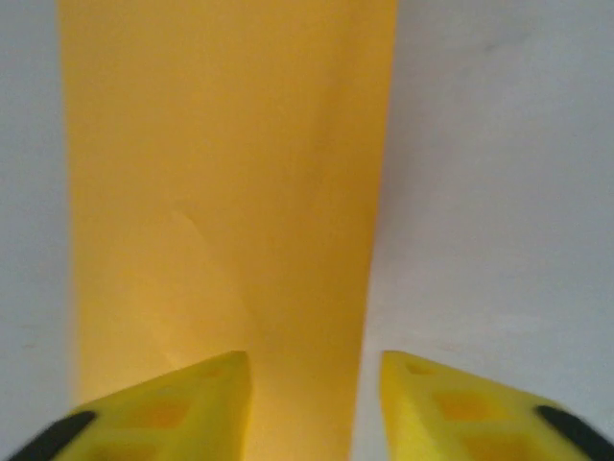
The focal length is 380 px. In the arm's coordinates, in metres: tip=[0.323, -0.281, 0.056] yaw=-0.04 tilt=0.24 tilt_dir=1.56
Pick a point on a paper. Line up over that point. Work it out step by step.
Paper: pixel (225, 183)
Spot straight below the gripper: (314, 310)
Error right in the image ≈ -0.027 m
Error up in the image ≈ 0.043 m
Image right, in the arm's axes = (cos(yaw), sin(yaw)) = (cos(-0.04), sin(-0.04)) = (0.999, -0.040)
Image up, in the arm's axes = (-sin(yaw), cos(yaw)) = (0.040, 0.999)
Move = error right × image right + error up × image up = -0.027 × (0.999, -0.040) + 0.043 × (0.040, 0.999) = (-0.025, 0.044) m
Goal = tip + move = (0.323, -0.281) + (-0.025, 0.044) = (0.298, -0.237) m
Distance to move = √((-0.025)² + 0.044²) = 0.051 m
Lined up already (within 0.02 m)? 0.051 ≥ 0.02, so no
